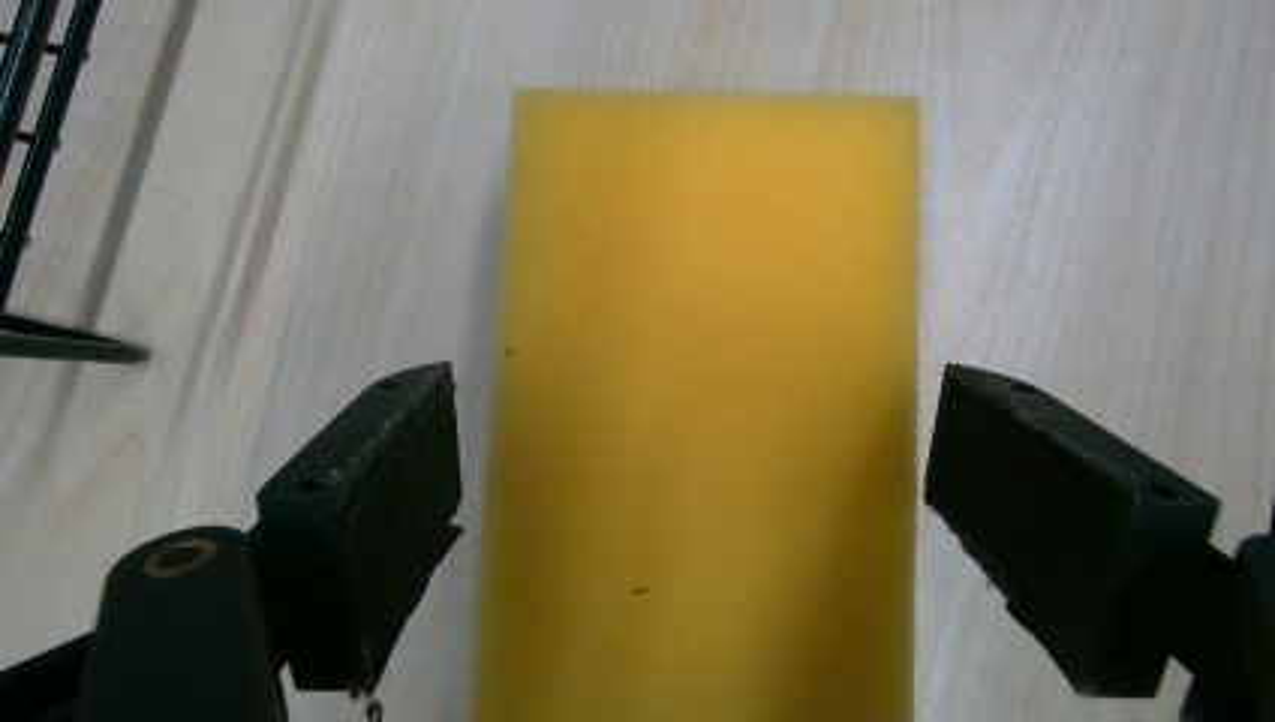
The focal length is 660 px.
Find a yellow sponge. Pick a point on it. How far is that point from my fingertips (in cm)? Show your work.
Where the fingertips would meet: at (693, 404), depth ≈ 11.4 cm
Yellow sponge: at (696, 594), depth ≈ 10.2 cm
Forward = object depth - fingertip depth = 10.2 - 11.4 = -1.2 cm
Right of the fingertips ≈ 0.0 cm
Down from the fingertips ≈ 2.9 cm
Total distance = √(forward² + right² + down²) = √((-1.2)² + 0.0² + 2.9²) = 3.1 cm
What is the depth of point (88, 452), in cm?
14.5
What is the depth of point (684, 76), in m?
0.147
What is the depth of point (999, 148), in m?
0.142
